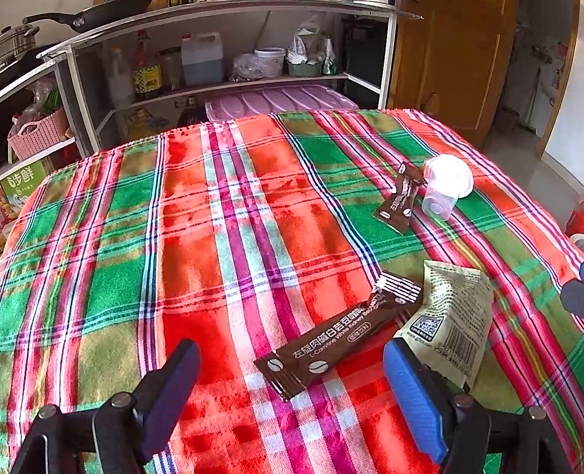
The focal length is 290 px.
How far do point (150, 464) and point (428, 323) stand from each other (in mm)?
149

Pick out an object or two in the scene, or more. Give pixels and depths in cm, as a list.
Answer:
- plaid table [212,244]: 18.2 cm
- brown sachet [337,341]: 12.6 cm

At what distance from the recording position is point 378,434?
9.9cm

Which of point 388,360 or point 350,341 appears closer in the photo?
point 388,360

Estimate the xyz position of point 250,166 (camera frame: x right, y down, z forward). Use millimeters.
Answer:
(-37, -63, 246)

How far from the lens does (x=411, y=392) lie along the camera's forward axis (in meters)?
0.079

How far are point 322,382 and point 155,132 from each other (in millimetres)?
1197

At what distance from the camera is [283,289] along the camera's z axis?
0.514 feet

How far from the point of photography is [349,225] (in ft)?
0.649

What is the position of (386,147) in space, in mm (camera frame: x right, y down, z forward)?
(104, -101, 293)

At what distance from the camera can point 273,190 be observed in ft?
0.734

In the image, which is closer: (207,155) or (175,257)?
(175,257)

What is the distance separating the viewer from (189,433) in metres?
0.095

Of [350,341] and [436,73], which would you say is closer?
[350,341]

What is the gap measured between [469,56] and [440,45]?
0.213 m

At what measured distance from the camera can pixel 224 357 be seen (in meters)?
0.125

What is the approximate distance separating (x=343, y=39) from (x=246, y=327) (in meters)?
1.352

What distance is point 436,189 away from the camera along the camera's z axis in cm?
20.6
